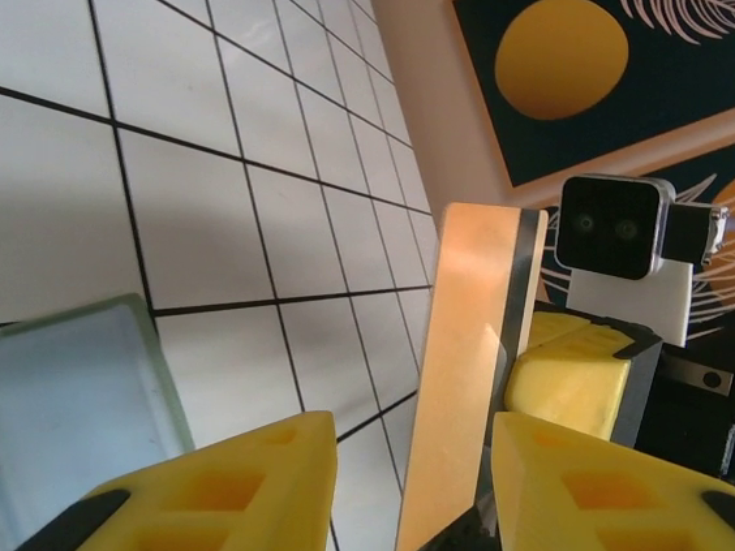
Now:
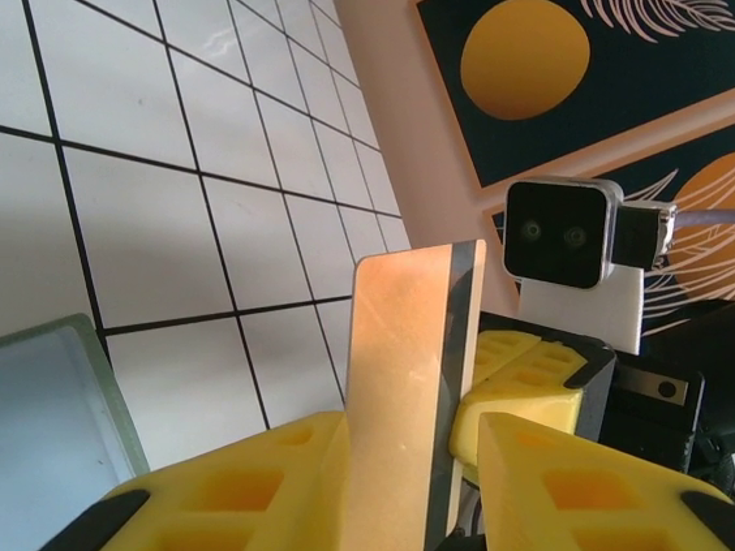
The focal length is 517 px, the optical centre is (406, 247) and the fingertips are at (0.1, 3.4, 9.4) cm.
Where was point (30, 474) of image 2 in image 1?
[87, 447]
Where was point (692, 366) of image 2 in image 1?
out of view
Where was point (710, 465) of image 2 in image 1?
out of view
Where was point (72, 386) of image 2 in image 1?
[126, 363]
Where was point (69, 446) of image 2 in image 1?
[123, 422]
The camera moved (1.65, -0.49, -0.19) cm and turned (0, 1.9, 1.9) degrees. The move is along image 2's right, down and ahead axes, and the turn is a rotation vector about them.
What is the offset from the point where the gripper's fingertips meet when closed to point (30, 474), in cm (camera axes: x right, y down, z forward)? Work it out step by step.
In image 1: (87, 447)
Lens distortion: small
Corrected for the turn = (87, 447) rotated by (0, -1.9, -1.9) degrees = (70, 462)
Shift in x = 70 − 30 = 40 px
Pixels from centre = 70 − 406 = -336 px
Depth = (focal length × move right − pixels from centre × move ahead) ÷ shift = (517 × 1.65 − (-336) × (-0.19)) ÷ 40 = (853.05 − 63.84) ÷ 40 = 789.21 ÷ 40 = 19.7 cm
Right of the camera ≈ -14.5 cm
Down from the camera ≈ 8.8 cm
From the fingertips = (right, down, depth) − fingertips = (-14.5, 8.8, 19.7) − (0.1, 3.4, 9.4) = (-14.6, 5.4, 10.3) cm
Between the fingers? no
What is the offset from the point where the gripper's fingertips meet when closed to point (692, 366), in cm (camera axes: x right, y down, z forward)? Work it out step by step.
In image 1: out of view, so can't triangulate
Depth ≈ 24.3 cm
Right of the camera ≈ 13.6 cm
Down from the camera ≈ 5.6 cm
From the fingertips = (right, down, depth) − fingertips = (13.6, 5.6, 24.3) − (0.1, 3.4, 9.4) = (13.5, 2.2, 14.9) cm
Between the fingers? no
